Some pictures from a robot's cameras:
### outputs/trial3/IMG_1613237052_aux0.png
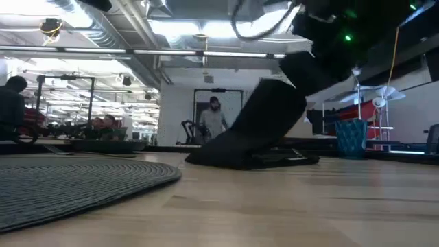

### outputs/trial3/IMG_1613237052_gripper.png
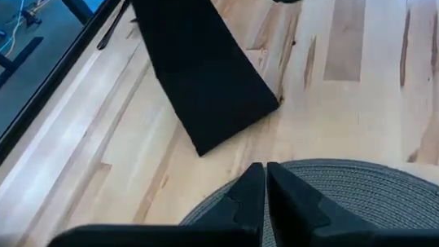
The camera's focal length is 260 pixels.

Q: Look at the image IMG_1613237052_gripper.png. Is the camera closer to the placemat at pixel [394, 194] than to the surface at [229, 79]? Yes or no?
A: yes
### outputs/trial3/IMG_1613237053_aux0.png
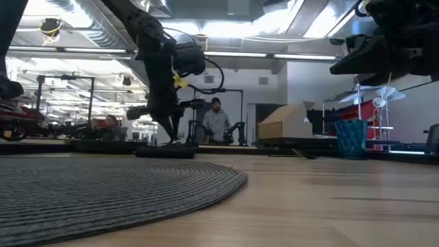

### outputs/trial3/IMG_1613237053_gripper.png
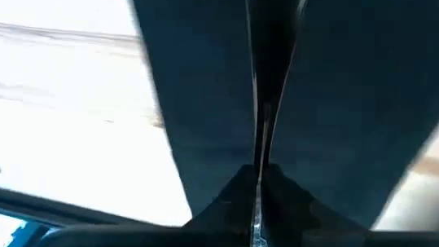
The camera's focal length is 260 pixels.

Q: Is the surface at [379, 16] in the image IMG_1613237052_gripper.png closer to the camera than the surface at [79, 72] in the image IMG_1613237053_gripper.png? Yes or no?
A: no
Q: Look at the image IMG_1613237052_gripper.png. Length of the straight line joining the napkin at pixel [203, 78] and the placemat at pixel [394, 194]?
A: 0.281m
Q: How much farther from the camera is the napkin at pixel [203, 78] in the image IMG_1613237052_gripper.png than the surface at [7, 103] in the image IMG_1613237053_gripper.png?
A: 0.207m
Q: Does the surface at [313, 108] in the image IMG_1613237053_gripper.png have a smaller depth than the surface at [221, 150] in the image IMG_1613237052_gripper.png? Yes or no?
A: yes
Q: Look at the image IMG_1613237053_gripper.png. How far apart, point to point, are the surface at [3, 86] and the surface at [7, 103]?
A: 0.018m
